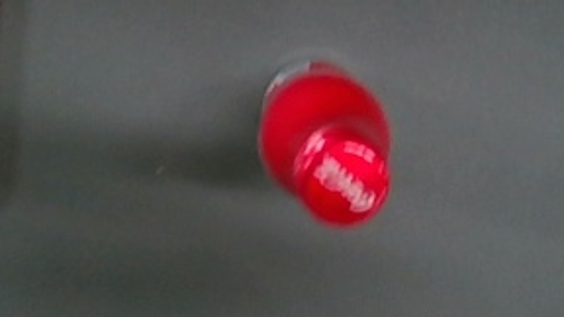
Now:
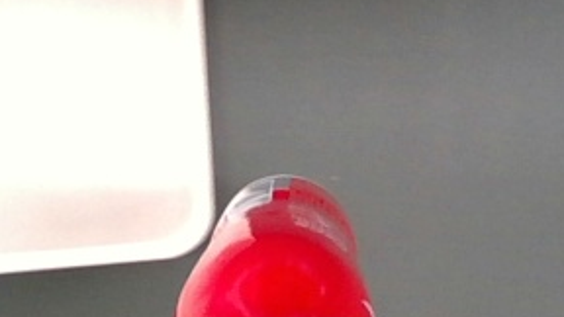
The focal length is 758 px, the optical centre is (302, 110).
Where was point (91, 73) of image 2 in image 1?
out of view
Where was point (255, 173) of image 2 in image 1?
[50, 143]
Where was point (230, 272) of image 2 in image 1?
moved
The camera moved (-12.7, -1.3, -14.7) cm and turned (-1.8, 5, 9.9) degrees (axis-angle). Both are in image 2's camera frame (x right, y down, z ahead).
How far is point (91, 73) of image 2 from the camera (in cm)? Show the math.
In image 1: out of view, so can't triangulate
Depth ≈ 49.8 cm
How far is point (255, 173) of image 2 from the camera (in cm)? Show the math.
In image 1: (50, 143)
Lens distortion: small
Without the rotation = (50, 143) rotated by (1.8, -5, -9.9) degrees = (-17, 170)
Parallax in x = -17 − 255 = -272 px
Pixels from centre = -17 − 302 = -319 px
Depth = (focal length × move right − pixels from centre × move ahead) ÷ parallax = (758 × (-12.7) − (-319) × (-14.7)) ÷ (-272) = (-9626.6 − 4689.3) ÷ (-272) = -14315.9 ÷ (-272) = 52.6 cm
